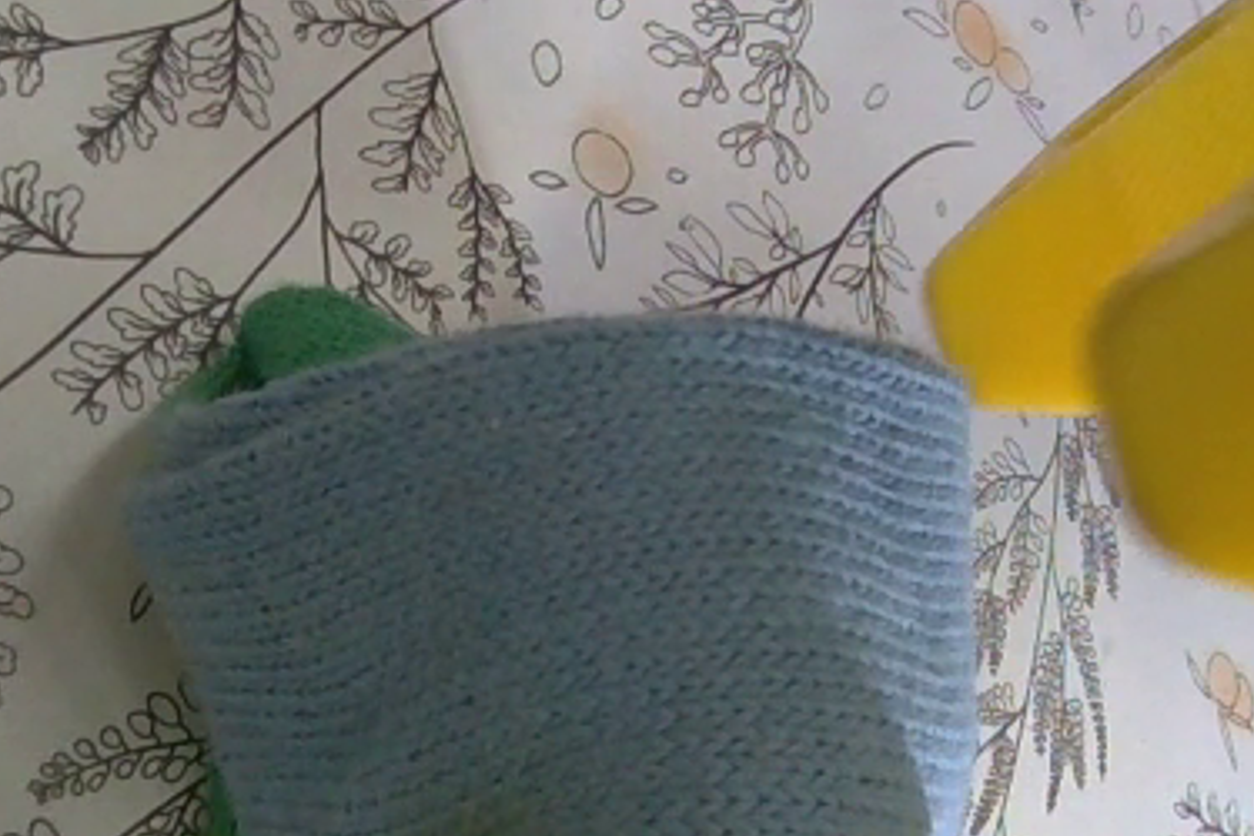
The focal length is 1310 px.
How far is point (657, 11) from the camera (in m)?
0.174
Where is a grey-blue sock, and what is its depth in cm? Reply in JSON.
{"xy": [580, 613], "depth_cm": 8.0}
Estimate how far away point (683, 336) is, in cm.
8.3
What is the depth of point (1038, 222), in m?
0.127
